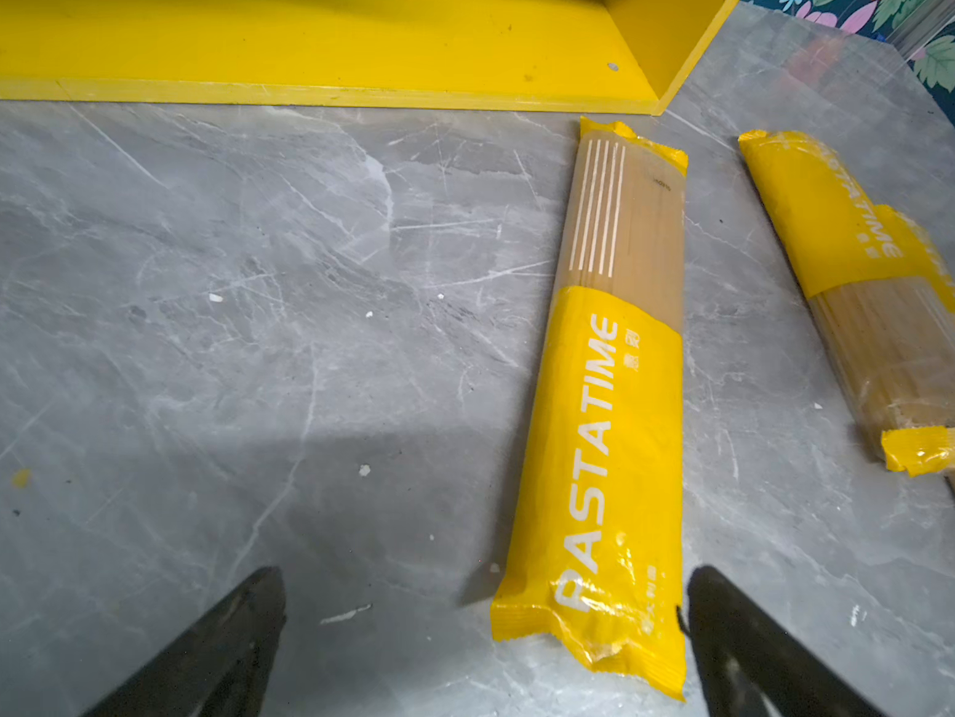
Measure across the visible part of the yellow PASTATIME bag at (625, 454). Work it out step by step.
Real size ≈ 15.8 cm
Edges: (583, 664), (653, 319)
Apparent size = √((653 − 583)² + (664 − 319)²) = 352 px
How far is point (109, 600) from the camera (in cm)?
14.5
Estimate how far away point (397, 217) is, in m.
0.242
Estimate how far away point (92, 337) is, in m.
0.175
